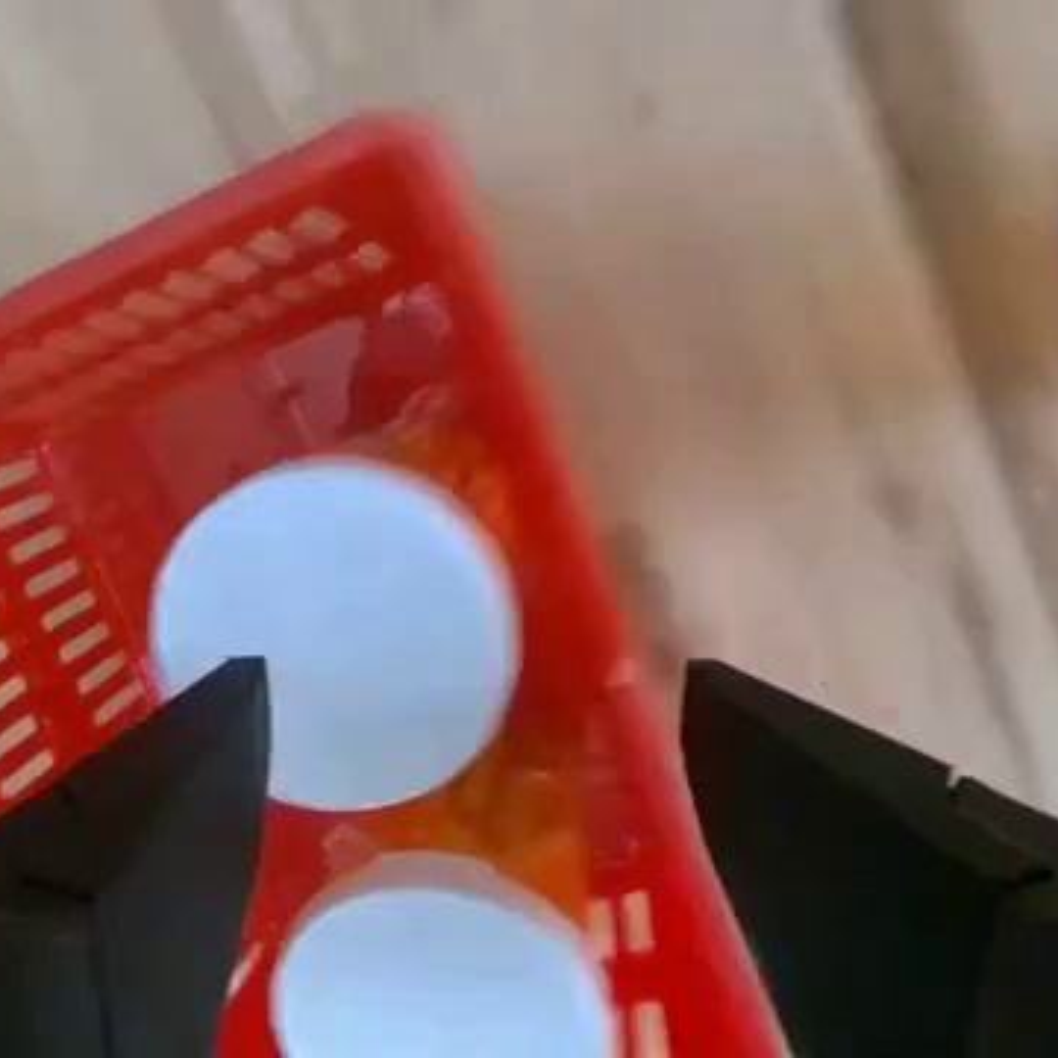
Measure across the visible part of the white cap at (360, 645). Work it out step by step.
Physical size ≈ 4.4 cm
Edges: (214, 499), (472, 757)
Size in pixels = √((472 - 214)² + (757 - 499)²) = 365 px
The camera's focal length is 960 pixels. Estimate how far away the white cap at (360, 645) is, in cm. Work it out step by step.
Depth = focal length × physical size / size in pixels = 960 × 4.4 / 365 = 11.6 cm
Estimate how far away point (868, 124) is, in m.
0.151
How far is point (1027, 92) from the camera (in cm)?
14.6
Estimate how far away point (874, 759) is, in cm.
7.9
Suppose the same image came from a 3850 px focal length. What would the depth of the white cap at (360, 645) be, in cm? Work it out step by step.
Depth = focal length × physical size / size in pixels = 3850 × 4.4 / 365 = 46.4 cm
